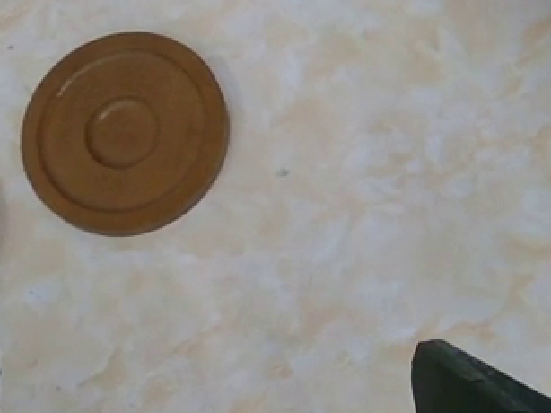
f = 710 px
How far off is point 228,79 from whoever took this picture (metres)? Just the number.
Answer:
0.374
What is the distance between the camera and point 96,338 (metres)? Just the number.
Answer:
0.335
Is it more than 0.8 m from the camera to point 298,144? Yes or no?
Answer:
no
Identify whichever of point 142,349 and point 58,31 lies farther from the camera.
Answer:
point 58,31
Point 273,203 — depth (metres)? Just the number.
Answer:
0.349
